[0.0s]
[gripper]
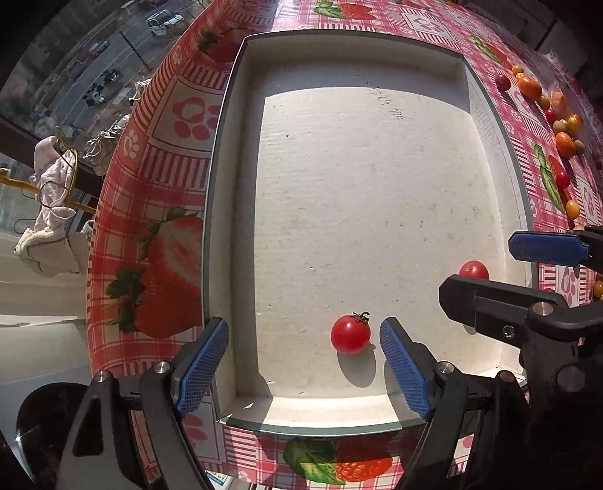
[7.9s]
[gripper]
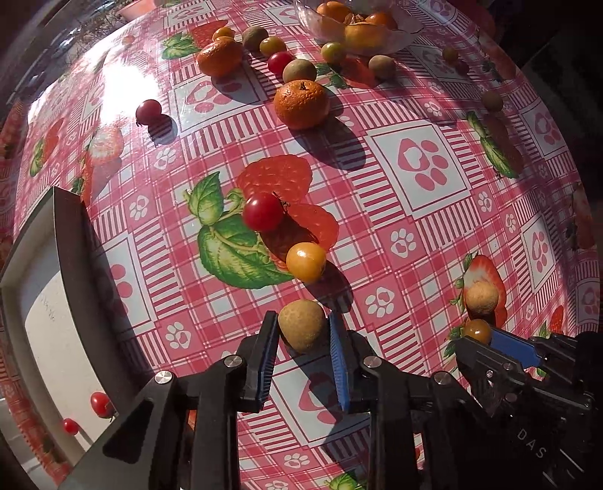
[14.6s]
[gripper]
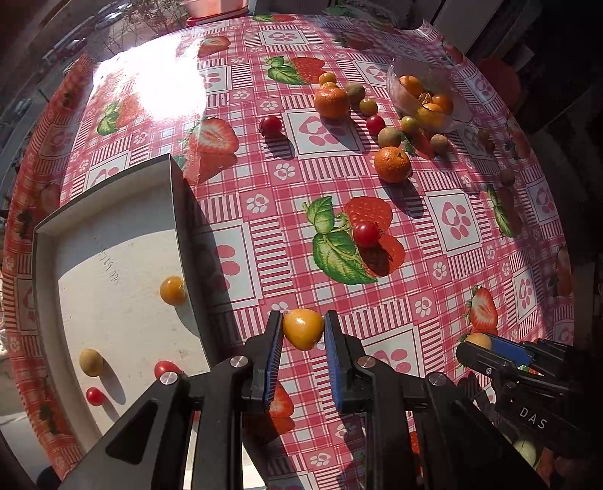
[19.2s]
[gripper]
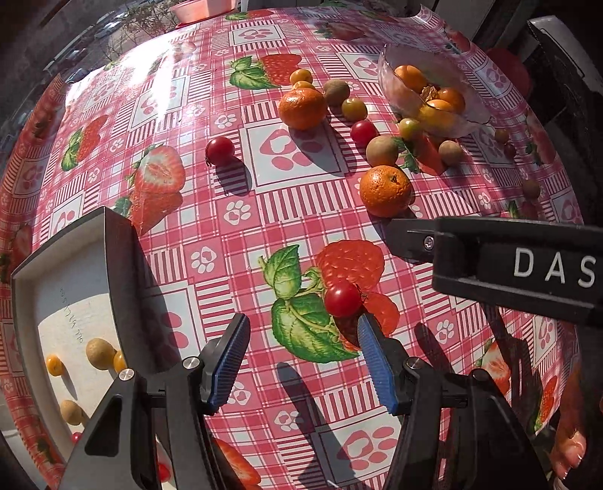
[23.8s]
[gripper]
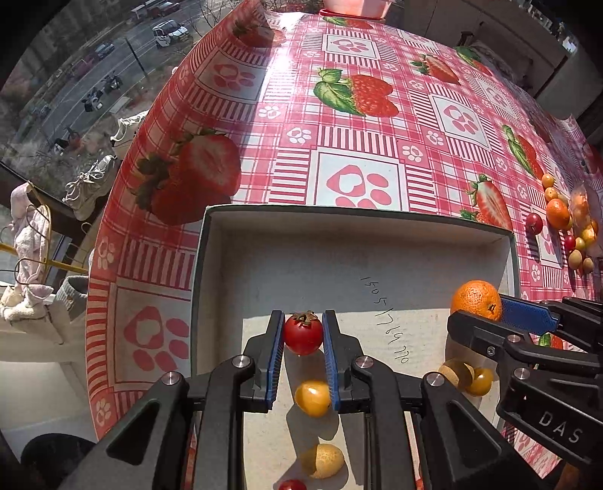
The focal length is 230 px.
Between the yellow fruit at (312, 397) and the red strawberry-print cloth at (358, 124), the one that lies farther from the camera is the red strawberry-print cloth.
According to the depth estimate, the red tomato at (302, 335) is 107 millimeters from the camera.
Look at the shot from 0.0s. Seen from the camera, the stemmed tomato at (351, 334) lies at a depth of 115 millimeters.
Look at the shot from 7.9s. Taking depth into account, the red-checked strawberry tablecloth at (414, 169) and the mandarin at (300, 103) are 91 millimeters apart.
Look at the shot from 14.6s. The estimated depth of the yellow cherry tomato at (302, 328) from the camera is 110 millimeters.
